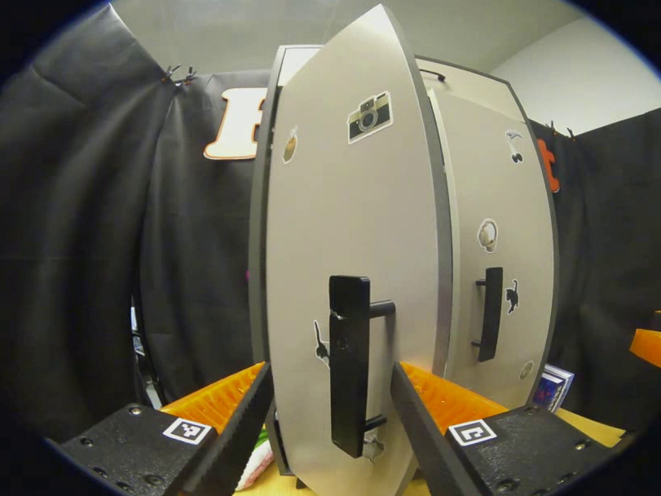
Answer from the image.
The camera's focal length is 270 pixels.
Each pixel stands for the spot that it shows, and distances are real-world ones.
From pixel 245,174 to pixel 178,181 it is 19 centimeters.
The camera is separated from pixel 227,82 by 62 centimeters.
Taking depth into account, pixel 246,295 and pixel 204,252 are 16 centimeters apart.
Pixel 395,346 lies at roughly 14 centimeters from the camera.
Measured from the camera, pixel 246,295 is 62 centimeters away.
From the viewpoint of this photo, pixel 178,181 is 58 centimeters away.
